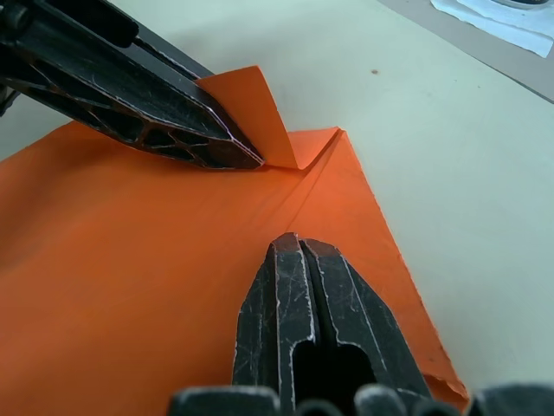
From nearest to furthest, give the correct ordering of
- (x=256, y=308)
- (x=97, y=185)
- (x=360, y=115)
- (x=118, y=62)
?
(x=256, y=308) → (x=118, y=62) → (x=97, y=185) → (x=360, y=115)

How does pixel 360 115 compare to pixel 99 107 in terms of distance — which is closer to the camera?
pixel 99 107

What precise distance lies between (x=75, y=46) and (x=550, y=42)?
0.250 metres

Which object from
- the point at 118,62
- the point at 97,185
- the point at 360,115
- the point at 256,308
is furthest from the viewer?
the point at 360,115

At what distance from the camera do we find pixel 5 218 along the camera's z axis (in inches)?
4.27

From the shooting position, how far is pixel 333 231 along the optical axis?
0.361ft

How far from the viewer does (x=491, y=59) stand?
0.185 m

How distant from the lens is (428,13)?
0.204 meters

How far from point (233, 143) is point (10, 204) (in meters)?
0.076

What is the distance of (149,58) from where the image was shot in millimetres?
97

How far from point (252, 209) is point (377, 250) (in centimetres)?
4.3

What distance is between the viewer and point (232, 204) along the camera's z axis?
11.5cm

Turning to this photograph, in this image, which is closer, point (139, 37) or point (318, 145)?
point (139, 37)

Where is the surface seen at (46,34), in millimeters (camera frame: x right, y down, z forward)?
(-56, -42, 81)

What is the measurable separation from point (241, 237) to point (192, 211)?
19 millimetres

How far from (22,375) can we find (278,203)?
8.5cm

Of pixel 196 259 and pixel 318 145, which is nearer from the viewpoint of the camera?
pixel 196 259

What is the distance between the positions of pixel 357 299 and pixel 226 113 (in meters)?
0.072

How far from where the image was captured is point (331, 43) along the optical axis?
177mm

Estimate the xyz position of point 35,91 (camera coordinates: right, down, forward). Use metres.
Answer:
(-0.066, -0.031, 0.090)

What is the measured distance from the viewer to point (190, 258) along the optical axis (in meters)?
0.102

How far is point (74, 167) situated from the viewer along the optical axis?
11.7cm

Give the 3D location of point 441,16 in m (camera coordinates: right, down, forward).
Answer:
(0.100, -0.116, 0.204)
